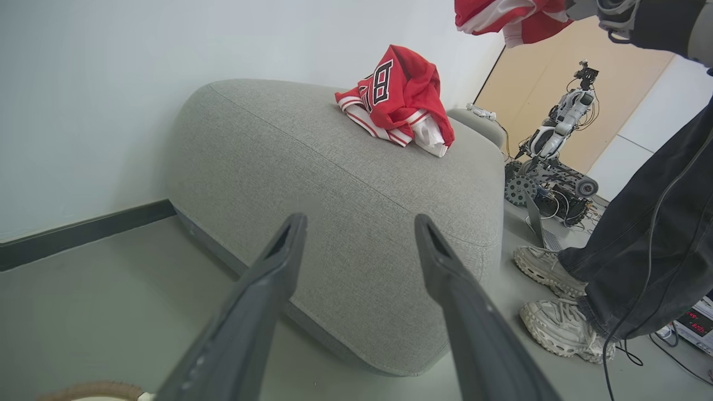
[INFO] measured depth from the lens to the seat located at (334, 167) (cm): 34.0
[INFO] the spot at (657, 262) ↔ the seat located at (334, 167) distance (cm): 77.8
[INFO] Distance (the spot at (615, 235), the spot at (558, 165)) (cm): 109.9
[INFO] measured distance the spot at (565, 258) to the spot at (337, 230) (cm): 92.2
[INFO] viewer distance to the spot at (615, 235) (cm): 74.5
